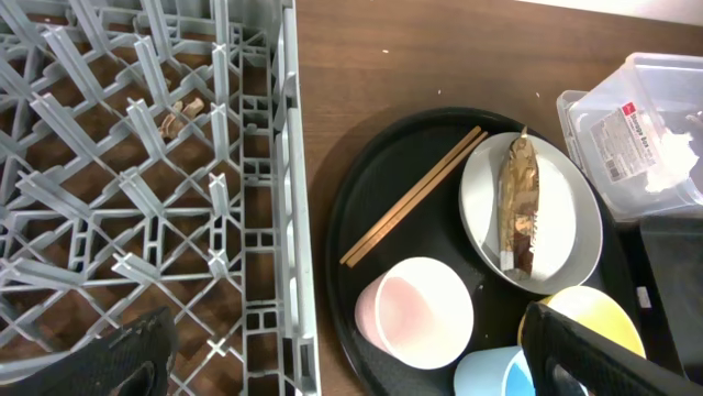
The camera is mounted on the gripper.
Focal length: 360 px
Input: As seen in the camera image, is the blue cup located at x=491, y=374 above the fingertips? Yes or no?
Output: No.
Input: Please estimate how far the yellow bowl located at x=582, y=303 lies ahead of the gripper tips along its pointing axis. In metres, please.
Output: 0.204 m more.
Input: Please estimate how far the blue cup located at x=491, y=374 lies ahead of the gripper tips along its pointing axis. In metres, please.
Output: 0.119 m more.
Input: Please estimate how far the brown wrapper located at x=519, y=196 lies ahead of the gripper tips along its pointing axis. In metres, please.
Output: 0.275 m more.
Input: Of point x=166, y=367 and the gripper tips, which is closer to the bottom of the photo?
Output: Point x=166, y=367 is closer to the bottom edge than the gripper tips.
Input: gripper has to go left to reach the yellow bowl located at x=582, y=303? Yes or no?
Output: No.
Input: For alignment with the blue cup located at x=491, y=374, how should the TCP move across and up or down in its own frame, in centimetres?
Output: Shift 10.9 cm right and 17.3 cm down.
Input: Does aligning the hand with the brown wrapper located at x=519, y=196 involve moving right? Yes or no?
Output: Yes.
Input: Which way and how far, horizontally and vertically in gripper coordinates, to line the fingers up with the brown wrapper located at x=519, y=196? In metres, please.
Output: Go 0.179 m right and 0.093 m down.
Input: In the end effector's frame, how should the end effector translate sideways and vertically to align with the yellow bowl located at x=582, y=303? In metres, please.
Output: Shift 0.231 m right and 0.177 m down.
